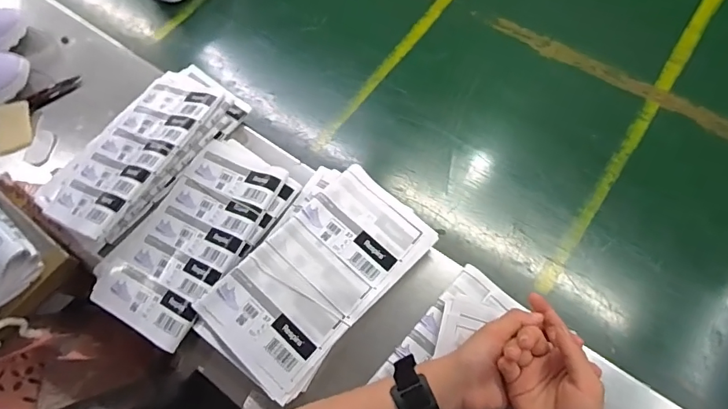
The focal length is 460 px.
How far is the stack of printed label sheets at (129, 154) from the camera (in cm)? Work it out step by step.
Opposite edges: (63, 226), (216, 82)
True span ≈ 27.0 cm
Span in pixels = √((216 - 63)² + (226 - 82)²) = 210 px
Distance = focal length × true span / span in pixels = 460 × 27.0 / 210 = 59.1 cm
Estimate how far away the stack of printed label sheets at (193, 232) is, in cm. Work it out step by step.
Opposite edges: (256, 154), (125, 322)
True span ≈ 25.6 cm
Span in pixels = √((256 - 125)² + (322 - 154)²) = 213 px
Distance = focal length × true span / span in pixels = 460 × 25.6 / 213 = 55.3 cm
